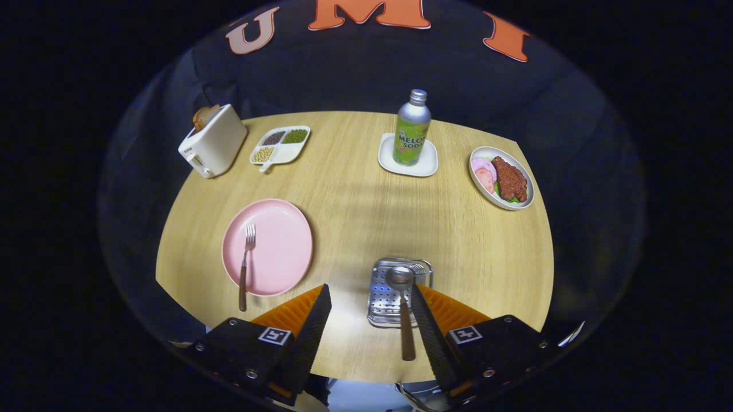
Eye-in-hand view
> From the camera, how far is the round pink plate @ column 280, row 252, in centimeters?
Roughly 30.7 centimeters from the viewpoint.
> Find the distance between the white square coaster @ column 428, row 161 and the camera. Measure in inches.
Roughly 15.7 inches.
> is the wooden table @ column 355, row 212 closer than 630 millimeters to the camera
yes
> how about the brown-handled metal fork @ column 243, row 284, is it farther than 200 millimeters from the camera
yes
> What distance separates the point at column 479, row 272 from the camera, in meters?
0.286 meters, roughly.
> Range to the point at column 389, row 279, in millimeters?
Close to 274 millimeters.
